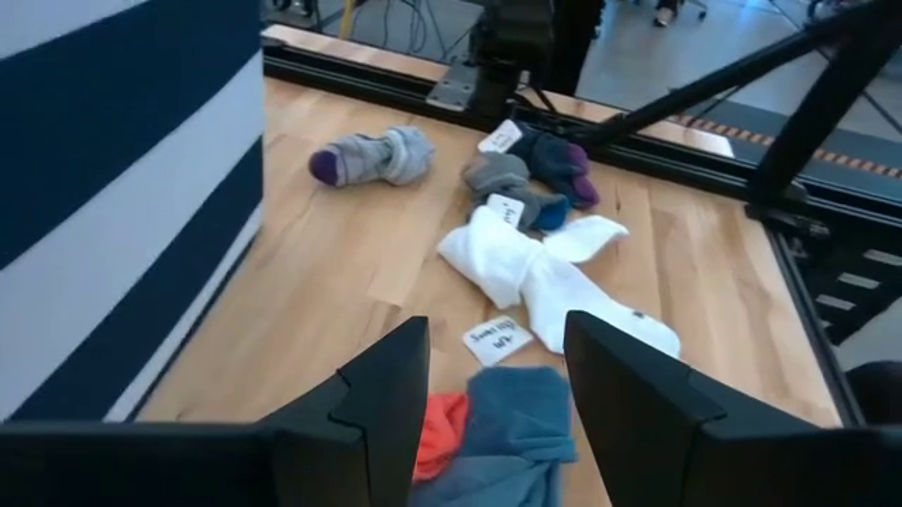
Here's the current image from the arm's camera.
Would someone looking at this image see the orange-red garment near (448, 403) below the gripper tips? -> yes
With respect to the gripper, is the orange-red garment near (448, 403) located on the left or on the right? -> left
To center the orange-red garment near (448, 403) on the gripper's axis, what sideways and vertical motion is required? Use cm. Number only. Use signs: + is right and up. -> [-1.4, -13.2]
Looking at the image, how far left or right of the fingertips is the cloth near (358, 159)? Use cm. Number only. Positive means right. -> -10.8
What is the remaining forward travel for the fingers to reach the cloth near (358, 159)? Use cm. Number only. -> 36.8
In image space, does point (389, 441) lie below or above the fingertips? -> below
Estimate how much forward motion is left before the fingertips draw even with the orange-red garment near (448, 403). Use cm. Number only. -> 14.6
